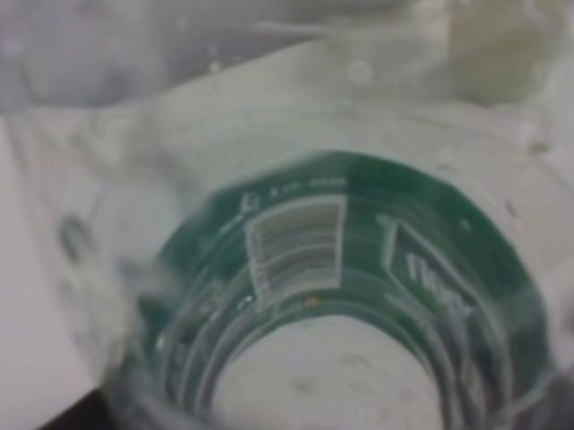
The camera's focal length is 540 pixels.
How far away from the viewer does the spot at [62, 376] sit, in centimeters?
roughly 12.9 centimeters
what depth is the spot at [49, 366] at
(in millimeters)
roughly 131 millimeters
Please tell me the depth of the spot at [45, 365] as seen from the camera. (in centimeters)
roughly 13.2 centimeters
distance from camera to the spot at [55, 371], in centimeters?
roughly 13.0 centimeters
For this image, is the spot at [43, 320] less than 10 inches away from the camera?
yes
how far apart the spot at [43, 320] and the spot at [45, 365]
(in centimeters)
roughly 1.5 centimeters
